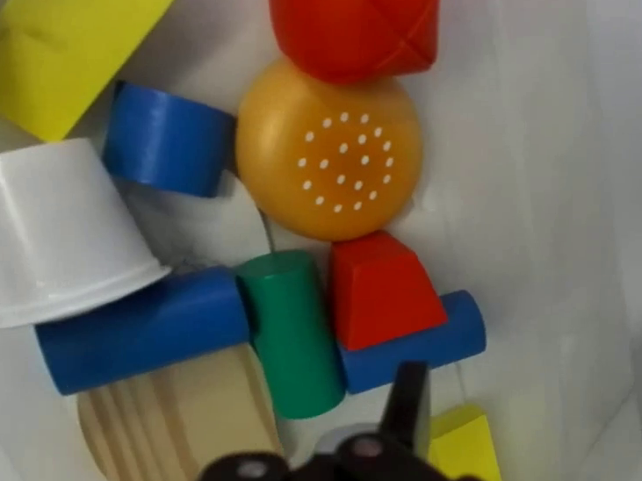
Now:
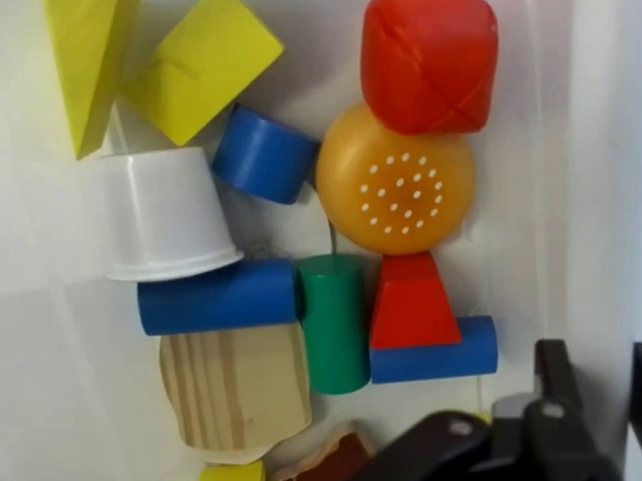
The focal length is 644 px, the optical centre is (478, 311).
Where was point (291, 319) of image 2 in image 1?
[240, 338]
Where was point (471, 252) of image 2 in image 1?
[429, 224]
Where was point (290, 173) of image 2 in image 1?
[206, 158]
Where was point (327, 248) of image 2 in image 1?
[264, 248]
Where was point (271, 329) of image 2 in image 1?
[217, 357]
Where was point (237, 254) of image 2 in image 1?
[161, 268]
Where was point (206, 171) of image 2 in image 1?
[100, 168]
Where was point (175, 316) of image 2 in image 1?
[93, 362]
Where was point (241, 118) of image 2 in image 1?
[132, 96]
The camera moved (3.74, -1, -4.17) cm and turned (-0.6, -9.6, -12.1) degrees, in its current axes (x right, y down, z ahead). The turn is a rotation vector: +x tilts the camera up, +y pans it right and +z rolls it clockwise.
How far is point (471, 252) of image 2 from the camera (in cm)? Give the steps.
In image 1: (429, 224)
Lens distortion: small
With the camera's turn undone = (429, 224) rotated by (0.6, 9.6, 12.1) degrees = (557, 220)
Shift in x = 557 - 471 = 86 px
Pixels from centre = 557 - 478 = 79 px
Depth = (focal length × move right - pixels from centre × move ahead) / shift = (644 × 3.74 - 79 × (-4.17)) / 86 = (2408.56 - (-329.43)) / 86 = 2737.99 / 86 = 31.8 cm
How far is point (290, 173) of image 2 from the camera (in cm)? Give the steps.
In image 1: (206, 158)
Lens distortion: small
With the camera's turn undone = (206, 158) rotated by (0.6, 9.6, 12.1) degrees = (361, 118)
Shift in x = 361 - 290 = 71 px
Pixels from centre = 361 - 478 = -117 px
Depth = (focal length × move right - pixels from centre × move ahead) / shift = (644 × 3.74 - (-117) × (-4.17)) / 71 = (2408.56 - 487.89) / 71 = 1920.67 / 71 = 27.1 cm
